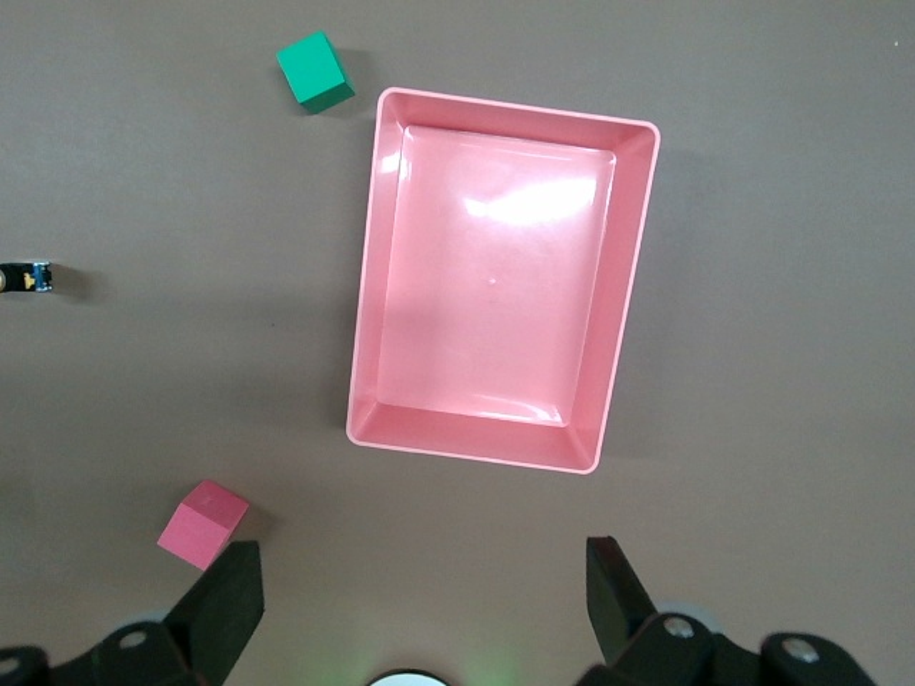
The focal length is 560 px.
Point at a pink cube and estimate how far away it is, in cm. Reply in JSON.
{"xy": [208, 515], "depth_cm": 59.9}
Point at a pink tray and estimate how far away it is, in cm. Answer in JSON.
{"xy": [506, 207], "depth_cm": 57.6}
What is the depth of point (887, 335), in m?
0.596
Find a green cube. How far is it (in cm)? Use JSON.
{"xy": [309, 63], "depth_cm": 50.6}
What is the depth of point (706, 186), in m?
0.569
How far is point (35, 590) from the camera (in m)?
0.682
